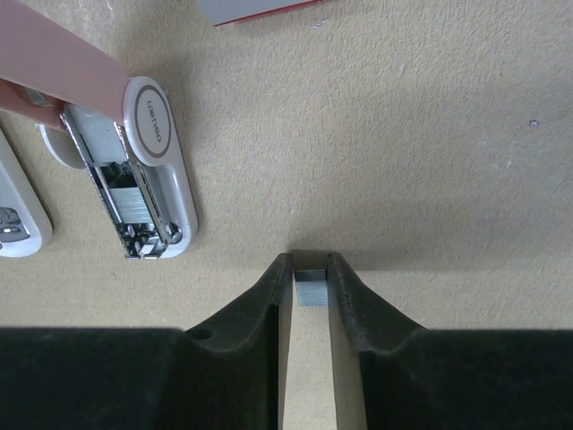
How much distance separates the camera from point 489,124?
0.386ft

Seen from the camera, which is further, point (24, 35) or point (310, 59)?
point (310, 59)

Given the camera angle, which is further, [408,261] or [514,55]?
[408,261]

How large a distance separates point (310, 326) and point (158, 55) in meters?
0.120

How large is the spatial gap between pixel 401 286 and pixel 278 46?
0.100 m

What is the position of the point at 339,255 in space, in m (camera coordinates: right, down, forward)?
(0.019, 0.015, 0.139)

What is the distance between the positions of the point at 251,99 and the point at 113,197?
0.179 feet

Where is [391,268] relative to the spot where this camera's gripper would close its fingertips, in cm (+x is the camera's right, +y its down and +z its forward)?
(3.2, 0.3, 0.0)

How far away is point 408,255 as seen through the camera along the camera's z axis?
0.146 meters

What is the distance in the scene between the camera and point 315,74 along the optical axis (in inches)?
4.66

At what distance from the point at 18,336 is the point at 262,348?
4.1cm

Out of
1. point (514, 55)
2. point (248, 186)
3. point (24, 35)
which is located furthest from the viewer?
point (248, 186)

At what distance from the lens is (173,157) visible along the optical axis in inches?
5.12

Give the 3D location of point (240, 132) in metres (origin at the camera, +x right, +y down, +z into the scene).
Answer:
(-0.015, -0.027, 0.131)

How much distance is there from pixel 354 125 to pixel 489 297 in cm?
9.0

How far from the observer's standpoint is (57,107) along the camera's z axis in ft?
0.354

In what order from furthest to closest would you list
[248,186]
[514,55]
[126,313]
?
[126,313]
[248,186]
[514,55]

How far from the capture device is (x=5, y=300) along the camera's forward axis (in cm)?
18.7

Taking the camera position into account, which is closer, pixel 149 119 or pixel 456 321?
pixel 149 119

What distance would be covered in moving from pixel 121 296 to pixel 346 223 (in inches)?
4.16

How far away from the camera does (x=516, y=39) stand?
106 mm

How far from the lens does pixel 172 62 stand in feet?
0.403

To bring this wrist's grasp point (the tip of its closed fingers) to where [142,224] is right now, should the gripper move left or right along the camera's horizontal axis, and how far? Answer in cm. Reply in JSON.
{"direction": "left", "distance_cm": 5.7}

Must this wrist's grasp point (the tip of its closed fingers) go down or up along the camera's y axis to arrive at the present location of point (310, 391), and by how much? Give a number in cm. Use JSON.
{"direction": "down", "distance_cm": 7.0}

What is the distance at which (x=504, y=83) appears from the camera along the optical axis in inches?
4.39

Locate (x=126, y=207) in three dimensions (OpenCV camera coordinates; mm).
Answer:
(-52, -2, 131)

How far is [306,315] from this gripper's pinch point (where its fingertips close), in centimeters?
3.2
